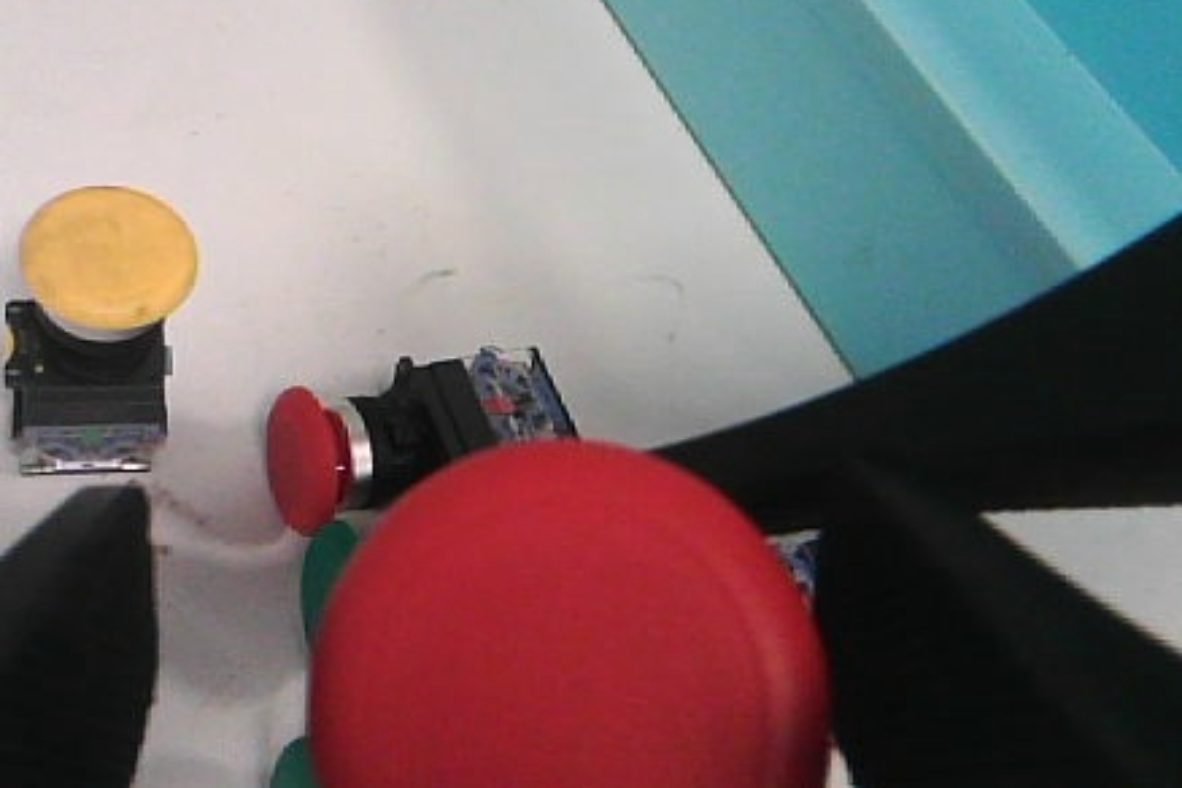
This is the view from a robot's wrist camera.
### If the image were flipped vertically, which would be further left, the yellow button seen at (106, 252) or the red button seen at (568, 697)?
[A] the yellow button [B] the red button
[A]

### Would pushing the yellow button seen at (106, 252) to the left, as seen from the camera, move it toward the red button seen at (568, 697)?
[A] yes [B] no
[B]

